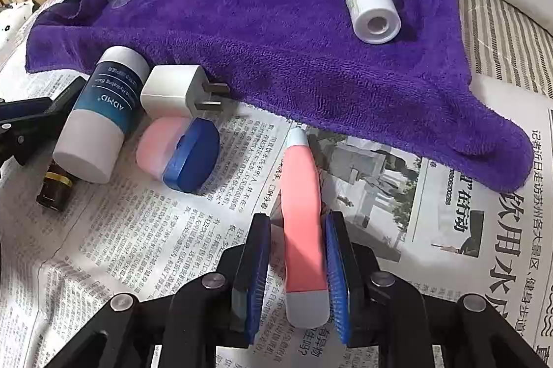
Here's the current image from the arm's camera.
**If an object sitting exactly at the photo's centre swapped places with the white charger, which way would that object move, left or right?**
Left.

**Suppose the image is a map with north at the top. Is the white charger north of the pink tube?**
Yes.

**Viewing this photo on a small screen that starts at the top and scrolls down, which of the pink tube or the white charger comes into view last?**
The pink tube.

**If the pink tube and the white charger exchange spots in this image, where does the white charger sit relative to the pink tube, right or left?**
Right.

